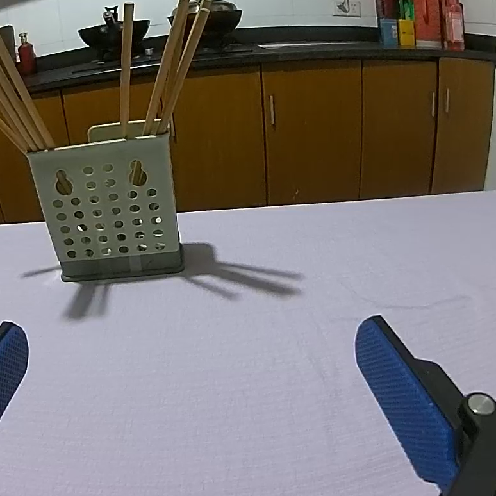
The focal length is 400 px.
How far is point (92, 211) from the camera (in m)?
0.37
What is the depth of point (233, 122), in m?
1.50
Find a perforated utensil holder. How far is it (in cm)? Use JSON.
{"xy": [106, 196], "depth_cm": 36.6}
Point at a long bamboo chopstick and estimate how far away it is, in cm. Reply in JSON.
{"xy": [170, 98], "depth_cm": 32.7}
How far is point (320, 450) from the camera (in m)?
0.20
